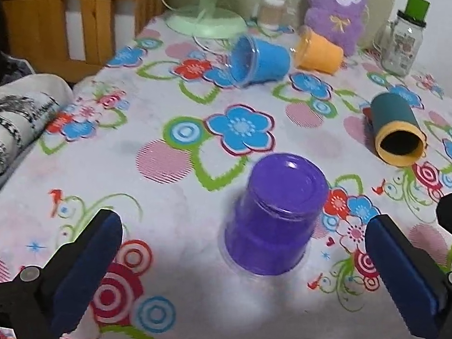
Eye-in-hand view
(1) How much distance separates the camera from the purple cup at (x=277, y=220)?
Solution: Around 6.7 in
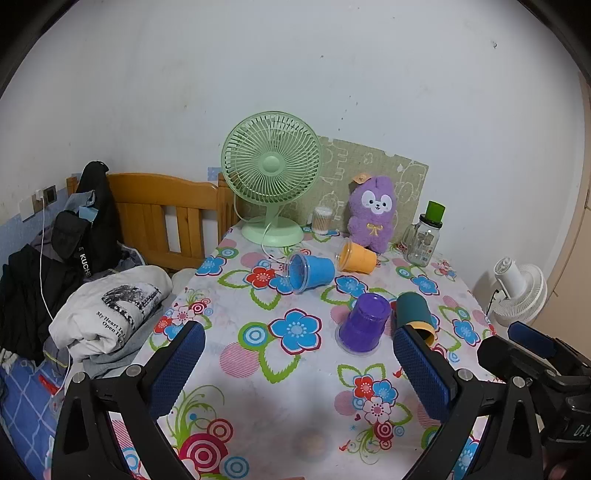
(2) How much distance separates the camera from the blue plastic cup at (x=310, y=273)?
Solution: Around 16.0 in
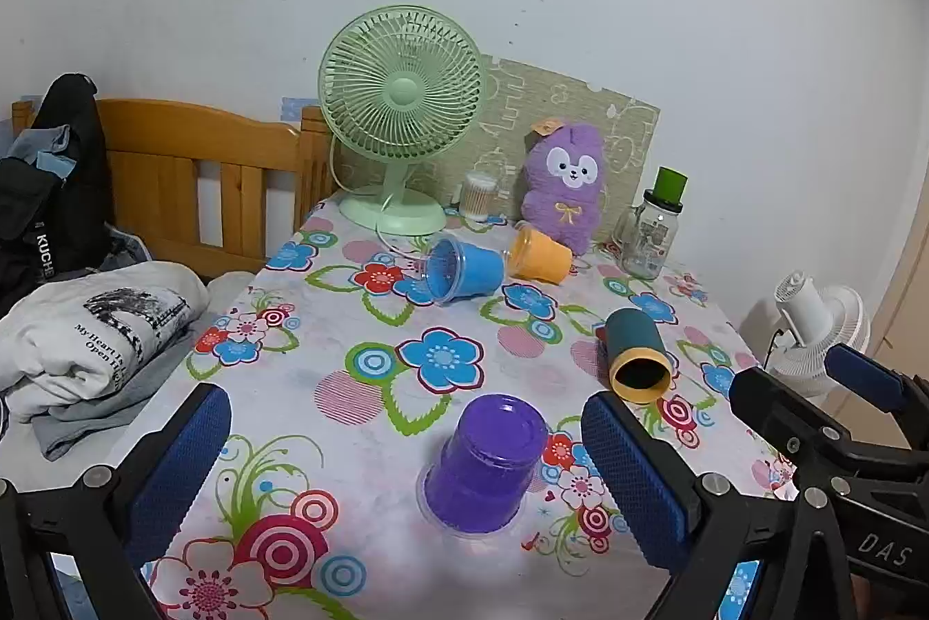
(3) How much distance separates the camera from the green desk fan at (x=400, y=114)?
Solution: Around 20.2 in
